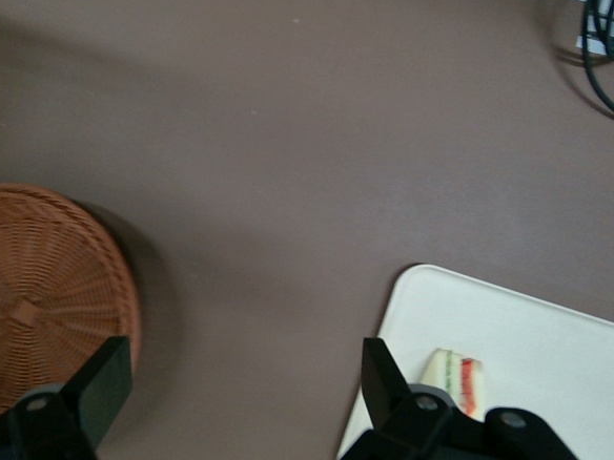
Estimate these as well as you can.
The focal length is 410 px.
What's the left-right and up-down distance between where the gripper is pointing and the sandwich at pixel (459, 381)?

right: 20.2 cm, then down: 16.7 cm

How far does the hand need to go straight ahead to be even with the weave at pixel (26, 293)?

28.9 cm

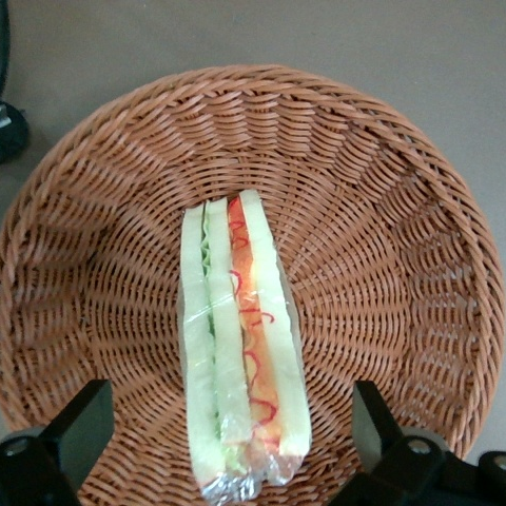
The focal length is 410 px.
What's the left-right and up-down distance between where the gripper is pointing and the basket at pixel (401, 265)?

right: 10.1 cm, then up: 3.0 cm

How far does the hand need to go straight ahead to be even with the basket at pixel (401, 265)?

11.0 cm

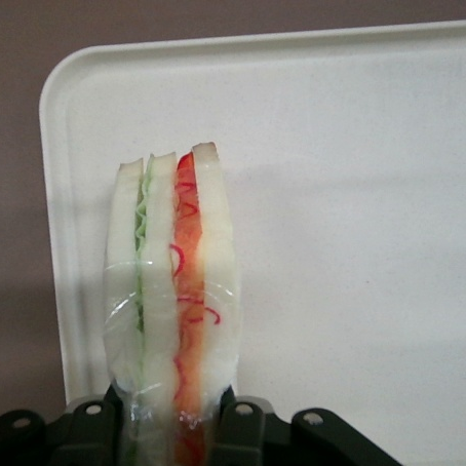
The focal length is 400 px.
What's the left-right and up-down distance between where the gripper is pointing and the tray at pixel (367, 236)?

right: 10.5 cm, then up: 5.0 cm

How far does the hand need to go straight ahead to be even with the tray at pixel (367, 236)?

7.2 cm

